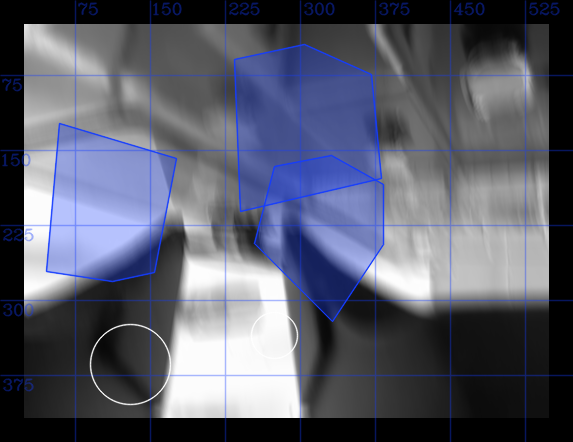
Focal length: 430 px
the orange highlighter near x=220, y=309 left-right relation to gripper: Left
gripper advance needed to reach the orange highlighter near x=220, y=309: 0.04 m
